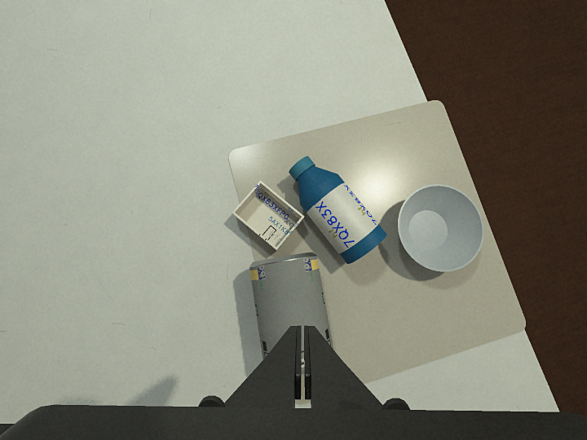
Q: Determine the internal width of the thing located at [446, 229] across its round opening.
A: 9.8 cm
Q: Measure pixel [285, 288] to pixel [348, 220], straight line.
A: 9.7 cm
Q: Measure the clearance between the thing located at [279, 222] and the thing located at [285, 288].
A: 0.9 cm
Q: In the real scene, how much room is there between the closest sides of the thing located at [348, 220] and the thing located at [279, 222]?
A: 0.5 cm
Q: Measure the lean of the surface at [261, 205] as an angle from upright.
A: 90°
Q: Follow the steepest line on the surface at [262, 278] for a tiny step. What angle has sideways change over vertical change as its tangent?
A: 52°
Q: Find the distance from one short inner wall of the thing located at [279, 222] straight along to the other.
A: 6.2 cm
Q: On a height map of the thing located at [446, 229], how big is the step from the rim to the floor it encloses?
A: 2.9 cm
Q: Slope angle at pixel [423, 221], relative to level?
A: 0°
